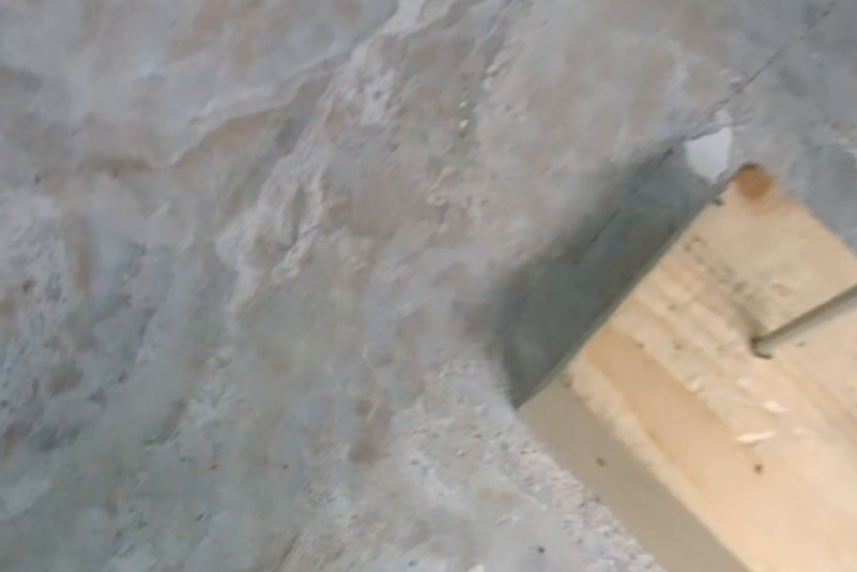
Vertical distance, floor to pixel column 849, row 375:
1.5 inches
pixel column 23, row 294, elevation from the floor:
0.0 inches
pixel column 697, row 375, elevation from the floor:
1.5 inches
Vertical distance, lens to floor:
7.6 inches
